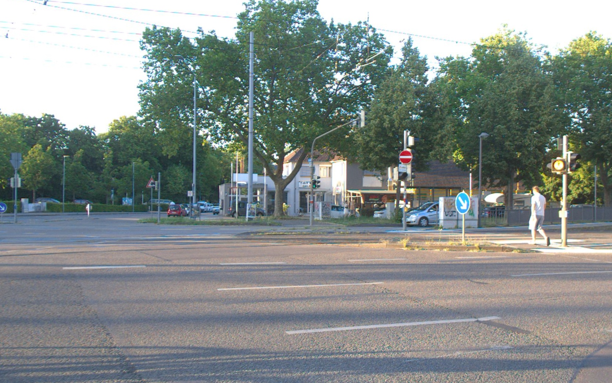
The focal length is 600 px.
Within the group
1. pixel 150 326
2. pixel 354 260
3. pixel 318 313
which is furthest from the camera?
pixel 354 260

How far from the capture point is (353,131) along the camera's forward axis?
46.9m

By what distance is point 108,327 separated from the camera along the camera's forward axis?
6.05 meters

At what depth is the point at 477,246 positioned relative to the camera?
1575 centimetres

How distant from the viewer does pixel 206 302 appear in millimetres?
7471

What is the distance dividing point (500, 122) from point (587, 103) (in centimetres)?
1384

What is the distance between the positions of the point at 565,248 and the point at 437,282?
7.58 metres

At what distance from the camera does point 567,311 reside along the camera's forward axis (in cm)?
744

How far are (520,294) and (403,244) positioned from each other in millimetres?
7126

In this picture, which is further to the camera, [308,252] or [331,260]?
[308,252]

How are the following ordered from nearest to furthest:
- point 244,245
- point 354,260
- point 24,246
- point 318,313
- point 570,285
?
1. point 318,313
2. point 570,285
3. point 354,260
4. point 24,246
5. point 244,245

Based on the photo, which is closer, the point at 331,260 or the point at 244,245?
the point at 331,260

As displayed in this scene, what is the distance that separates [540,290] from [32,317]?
6.87m

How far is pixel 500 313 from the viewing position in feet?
23.8

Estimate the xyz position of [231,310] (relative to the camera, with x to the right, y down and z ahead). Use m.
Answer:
(-0.88, 1.34, 7.06)

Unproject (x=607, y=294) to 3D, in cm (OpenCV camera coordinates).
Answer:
(437, 142, 869)

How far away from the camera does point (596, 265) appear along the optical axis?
1194cm

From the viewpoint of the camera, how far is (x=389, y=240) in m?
16.7

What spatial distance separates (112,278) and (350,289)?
3.63 meters

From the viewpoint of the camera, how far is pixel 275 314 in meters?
6.83

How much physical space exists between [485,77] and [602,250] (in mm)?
37344

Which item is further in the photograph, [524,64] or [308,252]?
[524,64]

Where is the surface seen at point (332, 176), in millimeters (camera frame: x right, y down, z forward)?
(3447, -1841, 77743)
